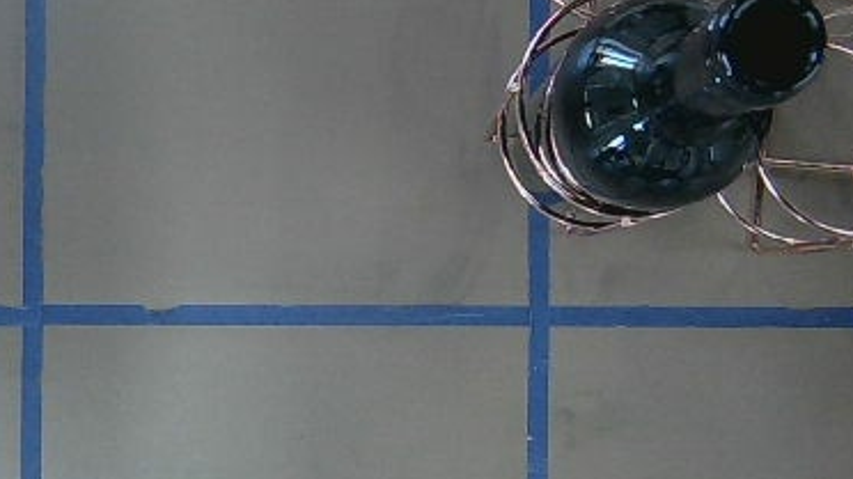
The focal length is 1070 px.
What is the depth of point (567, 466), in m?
0.51
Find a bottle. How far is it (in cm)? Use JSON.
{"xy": [668, 88], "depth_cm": 30.7}
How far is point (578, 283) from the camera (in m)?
0.51
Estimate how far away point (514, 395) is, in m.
0.51
